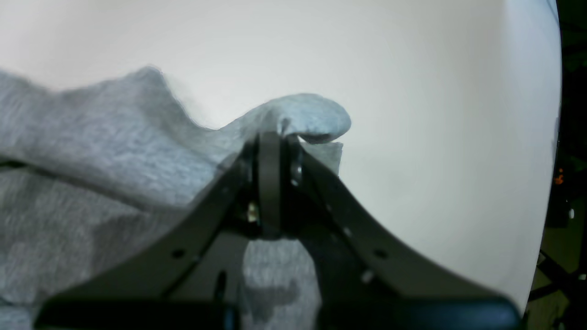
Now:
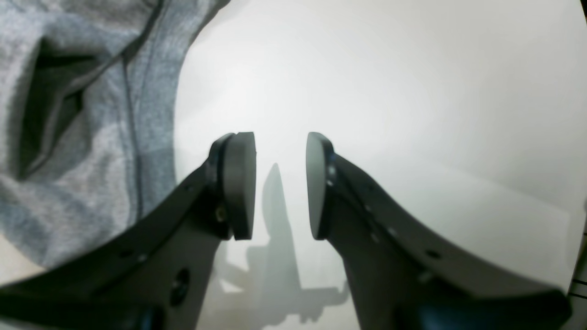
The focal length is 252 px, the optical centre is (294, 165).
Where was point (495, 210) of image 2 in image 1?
out of view
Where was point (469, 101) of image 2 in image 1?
out of view
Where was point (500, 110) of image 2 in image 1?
out of view
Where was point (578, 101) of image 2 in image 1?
out of view
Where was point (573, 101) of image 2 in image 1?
out of view
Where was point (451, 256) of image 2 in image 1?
on the gripper
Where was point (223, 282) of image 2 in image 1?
out of view
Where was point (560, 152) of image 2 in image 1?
out of view
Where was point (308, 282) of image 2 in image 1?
out of view
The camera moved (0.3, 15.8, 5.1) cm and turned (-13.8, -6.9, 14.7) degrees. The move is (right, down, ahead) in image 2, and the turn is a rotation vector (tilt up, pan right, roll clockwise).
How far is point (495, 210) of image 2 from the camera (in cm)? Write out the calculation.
Match in image 1: out of view, so can't triangulate
Estimated depth ≈ 23.1 cm
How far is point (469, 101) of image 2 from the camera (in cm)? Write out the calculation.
Match in image 1: out of view, so can't triangulate
Estimated depth ≈ 21.0 cm
